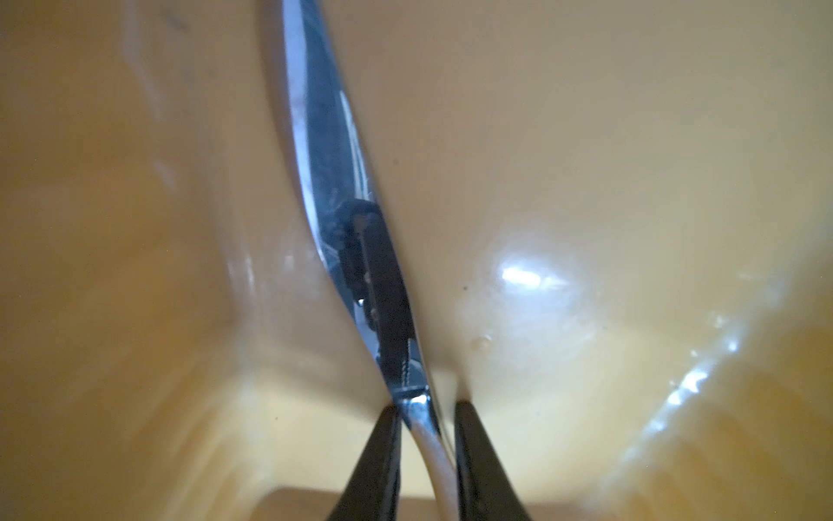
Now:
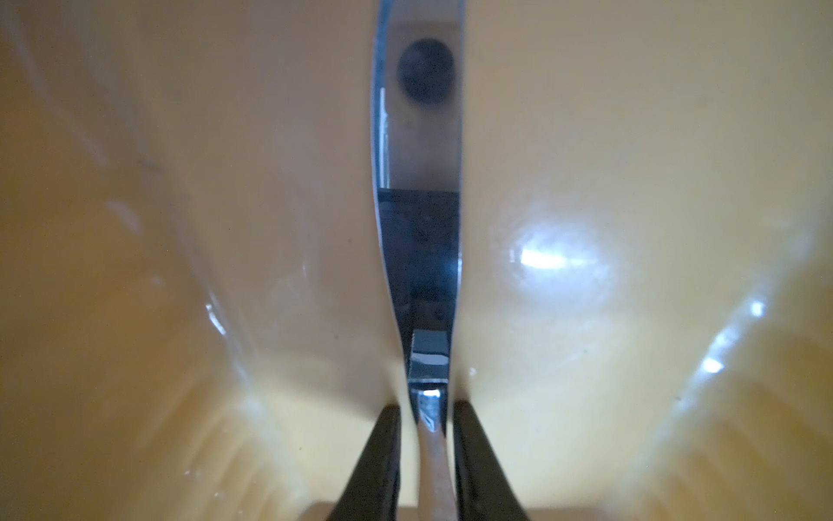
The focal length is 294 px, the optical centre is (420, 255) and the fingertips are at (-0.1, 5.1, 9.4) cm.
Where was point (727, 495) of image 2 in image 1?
[720, 489]
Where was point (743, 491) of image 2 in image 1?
[737, 484]
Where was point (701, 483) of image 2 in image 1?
[690, 480]
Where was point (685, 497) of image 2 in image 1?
[671, 493]
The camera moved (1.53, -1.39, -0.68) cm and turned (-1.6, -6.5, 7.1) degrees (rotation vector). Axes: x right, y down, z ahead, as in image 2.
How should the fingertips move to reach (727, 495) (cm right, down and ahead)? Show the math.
Same point in image 1: (720, 489)
Lens distortion: small
Without the rotation = (720, 489) rotated by (1.6, 6.5, -7.1) degrees = (821, 463)
Parallax in x = 821 - 727 = 94 px
Pixels from centre = 821 - 420 = 401 px
Depth = (focal length * move right - pixels from centre * move ahead) / parallax = (294 * 1.53 - 401 * (-0.68)) / 94 = (449.82 - (-272.68)) / 94 = 722.5 / 94 = 7.7 cm
Right of the camera ~ 8.1 cm
Down from the camera ~ 5.9 cm
Offset = (right, down, depth) - fingertips = (8.1, 5.9, 7.7) - (-0.1, 5.1, 9.4) = (8.2, 0.8, -1.7) cm
Would closing now pinch that exact spot? no
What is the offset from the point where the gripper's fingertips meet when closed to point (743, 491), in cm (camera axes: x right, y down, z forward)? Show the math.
Same point in image 1: (737, 484)
Lens distortion: small
Without the rotation = (737, 484) rotated by (1.6, 6.5, -7.1) degrees = (842, 456)
Parallax in x = 842 - 743 = 99 px
Pixels from centre = 842 - 420 = 422 px
Depth = (focal length * move right - pixels from centre * move ahead) / parallax = (294 * 1.53 - 422 * (-0.68)) / 99 = (449.82 - (-286.96)) / 99 = 736.78 / 99 = 7.4 cm
Right of the camera ~ 8.2 cm
Down from the camera ~ 5.6 cm
Offset = (right, down, depth) - fingertips = (8.2, 5.6, 7.4) - (-0.1, 5.1, 9.4) = (8.3, 0.5, -2.0) cm
Would closing now pinch that exact spot? no
